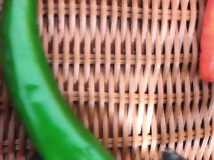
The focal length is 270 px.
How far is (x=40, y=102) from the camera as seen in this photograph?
10.9cm

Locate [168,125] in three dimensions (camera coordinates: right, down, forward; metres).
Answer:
(0.034, 0.026, 0.149)

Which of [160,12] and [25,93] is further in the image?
[160,12]

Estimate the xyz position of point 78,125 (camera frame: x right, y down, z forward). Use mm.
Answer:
(-12, 20, 113)

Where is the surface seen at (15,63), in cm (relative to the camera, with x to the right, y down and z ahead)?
(-3.8, -0.7, 11.1)

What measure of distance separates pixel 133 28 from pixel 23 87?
0.07 metres

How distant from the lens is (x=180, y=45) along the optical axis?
0.15 m

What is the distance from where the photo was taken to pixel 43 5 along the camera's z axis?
0.14m

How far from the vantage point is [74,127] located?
0.362 ft

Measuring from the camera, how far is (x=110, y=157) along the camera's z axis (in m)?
0.11

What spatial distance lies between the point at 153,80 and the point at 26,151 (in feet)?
0.25

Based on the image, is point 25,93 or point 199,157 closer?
point 25,93

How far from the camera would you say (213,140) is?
0.504ft

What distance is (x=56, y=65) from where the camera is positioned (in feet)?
0.45

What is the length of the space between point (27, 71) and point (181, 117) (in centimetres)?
8.8

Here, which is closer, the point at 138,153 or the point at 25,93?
the point at 25,93

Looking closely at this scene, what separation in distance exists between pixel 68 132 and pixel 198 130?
8.2 centimetres

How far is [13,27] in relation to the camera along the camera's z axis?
114 millimetres

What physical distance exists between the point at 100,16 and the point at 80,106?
0.156ft

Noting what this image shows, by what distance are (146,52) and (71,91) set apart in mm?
45

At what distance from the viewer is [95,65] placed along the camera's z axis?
0.465 feet
